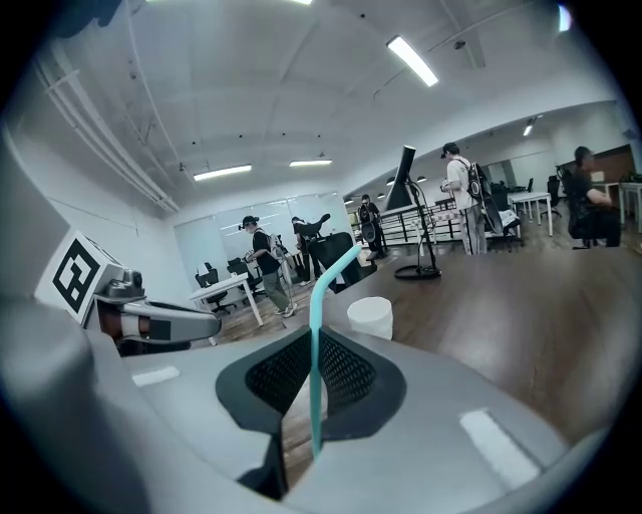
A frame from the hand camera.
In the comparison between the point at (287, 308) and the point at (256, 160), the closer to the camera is the point at (287, 308).
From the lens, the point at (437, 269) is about 0.51 m away.
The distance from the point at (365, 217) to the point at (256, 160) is 3.32 m.
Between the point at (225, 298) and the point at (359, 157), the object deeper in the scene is the point at (359, 157).
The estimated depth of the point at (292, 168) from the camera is 4.43 m.
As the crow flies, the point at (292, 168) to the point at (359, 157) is 2.12 m.
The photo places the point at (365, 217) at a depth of 3.38 m.
